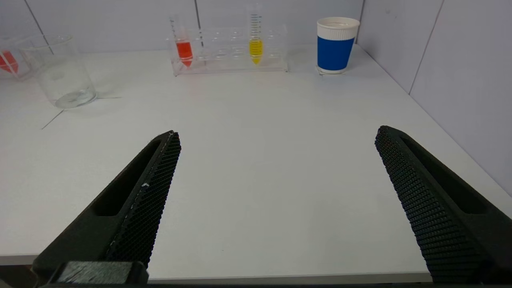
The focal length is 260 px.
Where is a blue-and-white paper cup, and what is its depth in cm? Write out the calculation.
Pixel: (337, 28)
Edges: (338, 17), (338, 73)
Size in pixels = 73 - 17 = 56 px
Actual size ≈ 10.6 cm
Depth = focal length * actual size / size in pixels = 260 * 10.6 / 56 = 49.2 cm
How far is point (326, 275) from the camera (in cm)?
20.9
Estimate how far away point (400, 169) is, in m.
0.10
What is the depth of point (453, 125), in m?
0.34
